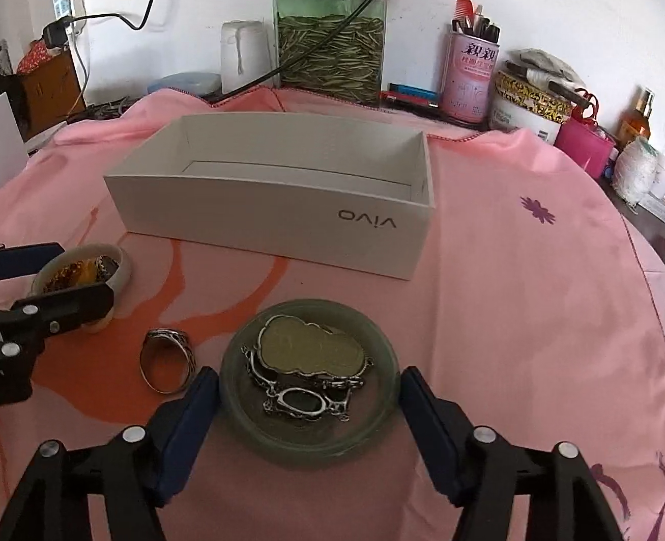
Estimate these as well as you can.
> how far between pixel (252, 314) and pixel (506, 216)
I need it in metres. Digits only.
0.191
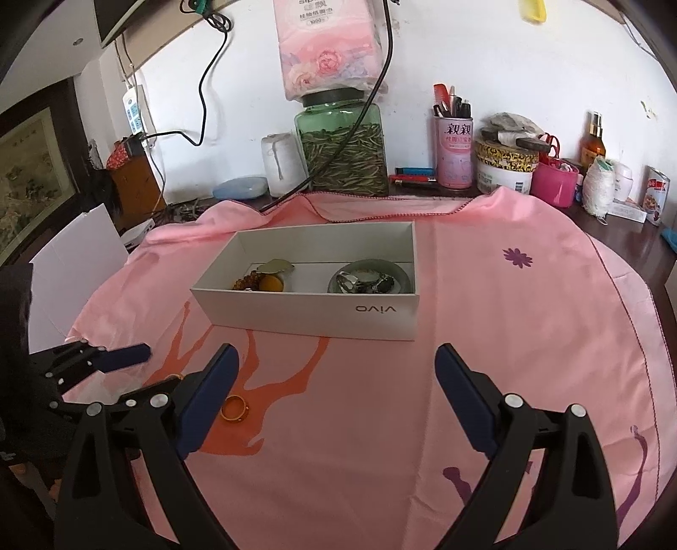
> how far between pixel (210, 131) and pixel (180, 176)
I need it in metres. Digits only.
0.177
